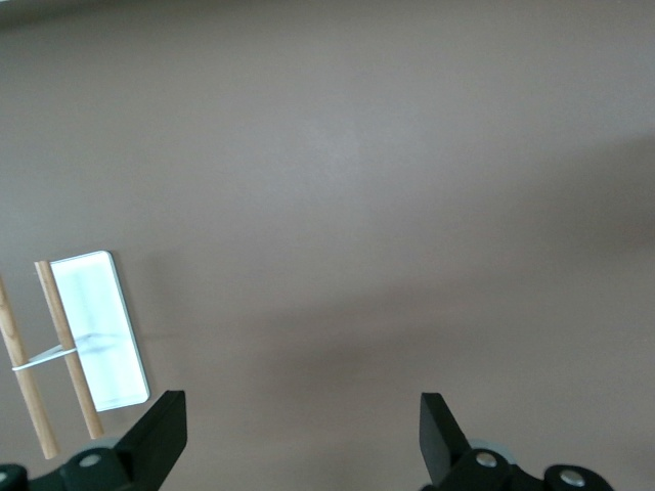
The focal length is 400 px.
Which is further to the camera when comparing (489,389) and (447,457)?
(489,389)

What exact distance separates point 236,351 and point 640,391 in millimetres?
600

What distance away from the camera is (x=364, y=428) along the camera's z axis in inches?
23.81

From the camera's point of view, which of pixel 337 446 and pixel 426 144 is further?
pixel 337 446

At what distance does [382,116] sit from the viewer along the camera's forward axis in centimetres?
55.3

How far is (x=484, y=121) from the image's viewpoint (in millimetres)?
547

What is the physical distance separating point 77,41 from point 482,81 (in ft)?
1.883

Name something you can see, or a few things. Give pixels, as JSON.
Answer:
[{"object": "rack", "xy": [77, 343]}]

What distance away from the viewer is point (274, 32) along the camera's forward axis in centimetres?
54.7

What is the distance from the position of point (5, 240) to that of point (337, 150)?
52.0 cm

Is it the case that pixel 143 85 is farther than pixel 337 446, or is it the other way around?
pixel 337 446

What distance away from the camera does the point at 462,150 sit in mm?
553

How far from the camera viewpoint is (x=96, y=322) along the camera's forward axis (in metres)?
0.598

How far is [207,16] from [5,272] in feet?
1.604

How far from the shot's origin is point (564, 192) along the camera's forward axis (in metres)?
0.553

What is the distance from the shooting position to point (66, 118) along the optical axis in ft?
1.882

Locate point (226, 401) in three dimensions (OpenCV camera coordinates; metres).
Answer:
(-0.161, 0.234, 0.610)

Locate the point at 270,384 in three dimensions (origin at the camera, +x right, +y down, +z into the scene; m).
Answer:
(-0.091, 0.205, 0.604)
